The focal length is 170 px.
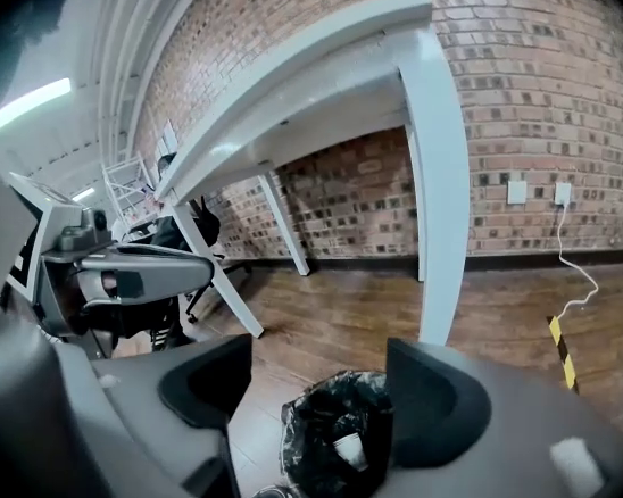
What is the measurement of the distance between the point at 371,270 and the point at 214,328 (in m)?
0.96

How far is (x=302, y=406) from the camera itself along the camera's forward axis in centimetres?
21.9

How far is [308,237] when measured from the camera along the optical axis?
0.99 meters

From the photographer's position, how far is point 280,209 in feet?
2.92

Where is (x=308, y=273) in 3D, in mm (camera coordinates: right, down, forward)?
(-19, 154, 1073)

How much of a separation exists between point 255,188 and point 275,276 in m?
0.60

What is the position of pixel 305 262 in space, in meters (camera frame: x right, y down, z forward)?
(-0.039, 0.080, 1.043)

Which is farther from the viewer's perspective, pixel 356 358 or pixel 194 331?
pixel 194 331

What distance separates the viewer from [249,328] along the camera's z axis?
2.319 ft

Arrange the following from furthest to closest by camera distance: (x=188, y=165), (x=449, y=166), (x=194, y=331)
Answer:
(x=194, y=331), (x=188, y=165), (x=449, y=166)

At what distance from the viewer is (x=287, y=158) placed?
28.34 inches

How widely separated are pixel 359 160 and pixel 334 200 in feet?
0.72

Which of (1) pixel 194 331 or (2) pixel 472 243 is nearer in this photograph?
(2) pixel 472 243

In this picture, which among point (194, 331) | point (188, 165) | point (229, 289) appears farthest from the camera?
point (194, 331)

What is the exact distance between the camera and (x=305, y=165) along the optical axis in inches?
30.73

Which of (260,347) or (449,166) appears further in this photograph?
(260,347)

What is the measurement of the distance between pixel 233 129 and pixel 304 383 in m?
0.70

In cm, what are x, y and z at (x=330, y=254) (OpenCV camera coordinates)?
(10.8, 2.9, 98.0)

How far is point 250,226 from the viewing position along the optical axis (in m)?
1.21

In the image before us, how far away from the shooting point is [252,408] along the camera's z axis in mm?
445

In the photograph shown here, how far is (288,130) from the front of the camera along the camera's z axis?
0.849 feet

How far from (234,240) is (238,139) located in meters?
1.29

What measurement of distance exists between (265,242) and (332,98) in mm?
1109
